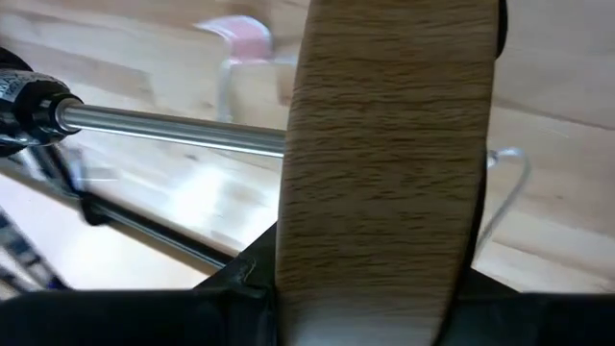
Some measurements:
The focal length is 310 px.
Depth-wise, of the spot at (233, 186) and the spot at (76, 191), the nearer is the spot at (233, 186).
Depth-wise, of the spot at (391, 22) and the spot at (135, 185), the nearer is the spot at (391, 22).
Depth-wise, of the spot at (112, 68) and the spot at (576, 245), the nearer is the spot at (576, 245).
